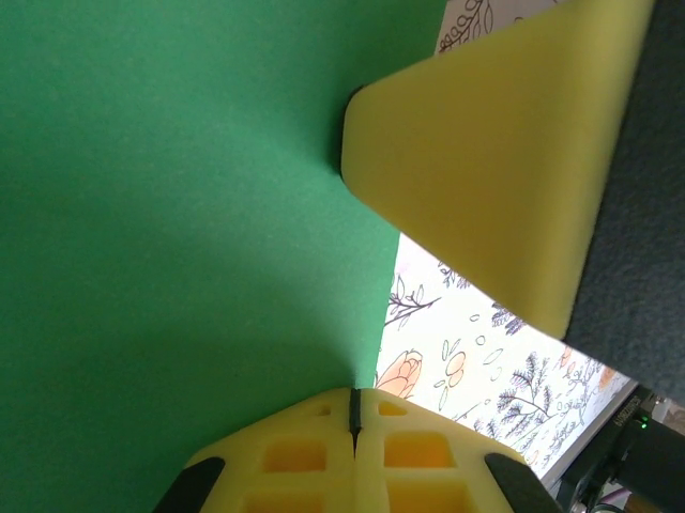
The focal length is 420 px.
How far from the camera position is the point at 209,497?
0.055 m

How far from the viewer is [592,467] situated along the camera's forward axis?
30.2 centimetres

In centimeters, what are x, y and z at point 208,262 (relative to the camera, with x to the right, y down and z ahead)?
(-2.0, 0.1, 6.0)

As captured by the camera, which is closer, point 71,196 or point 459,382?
point 71,196

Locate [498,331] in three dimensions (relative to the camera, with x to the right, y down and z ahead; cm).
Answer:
(4.9, 2.4, 13.5)

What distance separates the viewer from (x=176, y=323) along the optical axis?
60mm

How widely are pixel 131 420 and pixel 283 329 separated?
0.087 feet

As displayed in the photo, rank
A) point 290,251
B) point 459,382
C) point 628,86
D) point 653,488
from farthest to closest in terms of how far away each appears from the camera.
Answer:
point 653,488 > point 459,382 > point 290,251 > point 628,86

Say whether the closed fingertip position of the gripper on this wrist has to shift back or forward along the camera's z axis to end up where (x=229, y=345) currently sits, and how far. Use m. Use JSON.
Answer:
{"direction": "back", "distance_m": 0.027}

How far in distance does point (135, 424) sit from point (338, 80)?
60mm

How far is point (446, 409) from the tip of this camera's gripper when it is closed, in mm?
49

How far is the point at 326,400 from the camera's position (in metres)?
0.084

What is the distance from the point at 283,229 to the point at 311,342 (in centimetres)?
2.5

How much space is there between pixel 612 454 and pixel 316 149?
0.388 meters

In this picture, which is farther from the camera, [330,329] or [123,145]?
[330,329]

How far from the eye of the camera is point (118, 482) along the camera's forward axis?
6.3 centimetres

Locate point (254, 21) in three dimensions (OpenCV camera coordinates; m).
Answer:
(-0.011, -0.029, 0.052)

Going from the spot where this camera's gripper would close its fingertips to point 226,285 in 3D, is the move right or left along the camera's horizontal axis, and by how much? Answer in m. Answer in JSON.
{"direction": "left", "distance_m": 0.020}

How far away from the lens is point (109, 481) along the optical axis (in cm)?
6.2

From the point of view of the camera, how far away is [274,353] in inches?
2.90

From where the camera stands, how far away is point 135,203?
0.166ft

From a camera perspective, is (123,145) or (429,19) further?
(429,19)

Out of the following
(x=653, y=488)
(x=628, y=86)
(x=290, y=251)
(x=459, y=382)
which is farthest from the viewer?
(x=653, y=488)

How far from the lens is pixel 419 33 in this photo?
0.228ft

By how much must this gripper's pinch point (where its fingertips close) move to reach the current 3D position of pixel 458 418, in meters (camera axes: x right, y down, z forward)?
(0.036, 0.020, 0.045)

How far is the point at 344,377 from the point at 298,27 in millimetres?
66
